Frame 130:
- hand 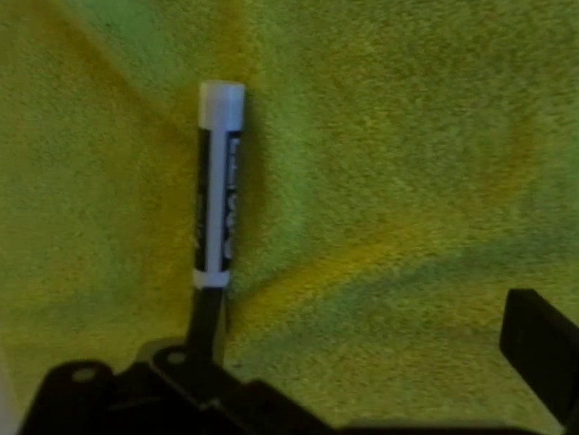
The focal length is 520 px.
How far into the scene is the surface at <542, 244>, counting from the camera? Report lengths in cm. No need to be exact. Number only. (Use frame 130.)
21

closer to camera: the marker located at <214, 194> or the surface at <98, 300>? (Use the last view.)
marker located at <214, 194>

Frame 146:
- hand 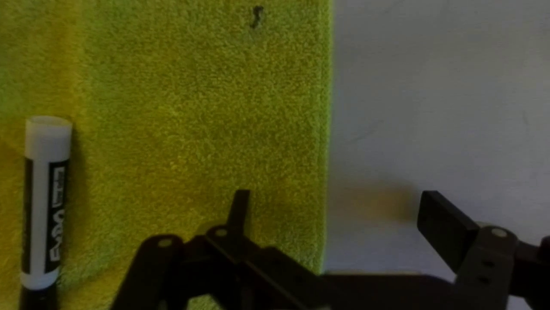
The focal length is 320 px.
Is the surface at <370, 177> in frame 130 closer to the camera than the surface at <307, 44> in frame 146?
No

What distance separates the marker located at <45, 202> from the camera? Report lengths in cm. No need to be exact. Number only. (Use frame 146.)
16

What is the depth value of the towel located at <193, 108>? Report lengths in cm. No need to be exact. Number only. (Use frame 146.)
16

